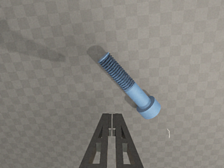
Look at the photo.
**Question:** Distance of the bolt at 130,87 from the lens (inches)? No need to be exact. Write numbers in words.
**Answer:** six inches

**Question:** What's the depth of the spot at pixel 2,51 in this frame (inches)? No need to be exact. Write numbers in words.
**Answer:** six inches

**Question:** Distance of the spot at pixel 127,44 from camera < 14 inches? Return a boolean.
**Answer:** true

